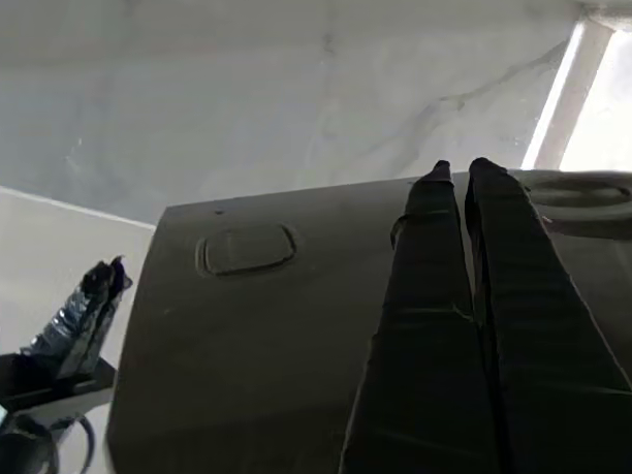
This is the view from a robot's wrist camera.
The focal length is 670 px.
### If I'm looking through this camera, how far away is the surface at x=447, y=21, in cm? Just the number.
77.9

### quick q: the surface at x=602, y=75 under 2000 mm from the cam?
Yes.

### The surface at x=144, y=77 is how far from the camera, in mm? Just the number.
753

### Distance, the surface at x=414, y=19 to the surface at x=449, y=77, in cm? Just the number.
8.3

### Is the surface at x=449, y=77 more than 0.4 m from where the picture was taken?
Yes.

